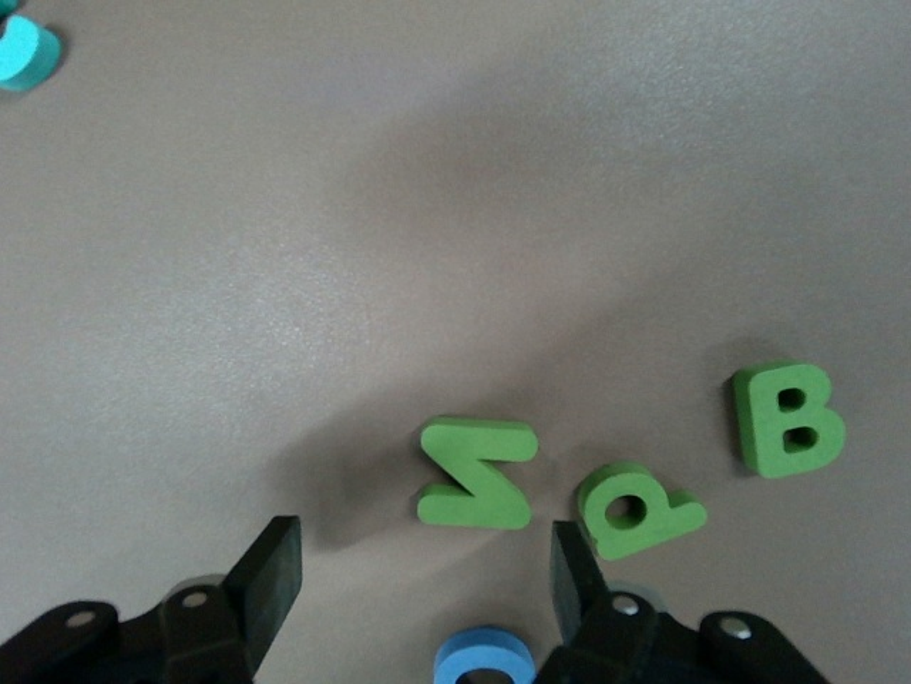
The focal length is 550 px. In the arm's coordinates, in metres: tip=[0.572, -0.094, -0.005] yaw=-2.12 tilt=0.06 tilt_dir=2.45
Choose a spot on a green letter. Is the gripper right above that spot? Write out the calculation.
Green letter: at (460, 445)
Going straight down, the gripper lands at: (425, 554)
Offset right in the image ≈ 0.011 m
Offset up in the image ≈ 0.037 m
Image right, in the arm's axes = (cos(yaw), sin(yaw)) = (cos(-2.12), sin(-2.12)) = (-0.522, -0.853)
Image up, in the arm's axes = (-sin(yaw), cos(yaw)) = (0.853, -0.522)
Move = offset right * image right + offset up * image up = 0.011 * (-0.522, -0.853) + 0.037 * (0.853, -0.522) = (0.026, -0.029) m
Goal = tip + move = (0.572, -0.094) + (0.026, -0.029) = (0.598, -0.123) m
Length of the move = sqrt(0.026^2 + (-0.029)^2) = 0.039 m
Lined up (within 0.02 m)? 0.039 >= 0.02, so no
